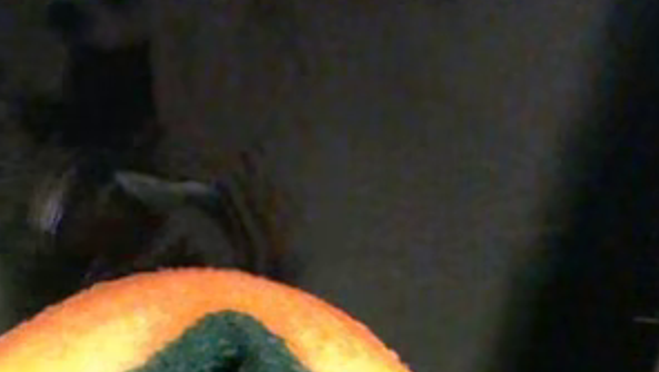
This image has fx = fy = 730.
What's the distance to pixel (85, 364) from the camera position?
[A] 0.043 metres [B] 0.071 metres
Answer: [B]
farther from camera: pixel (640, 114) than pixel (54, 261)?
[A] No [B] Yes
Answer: [B]
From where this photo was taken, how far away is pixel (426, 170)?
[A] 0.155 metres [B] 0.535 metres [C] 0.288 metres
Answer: [A]
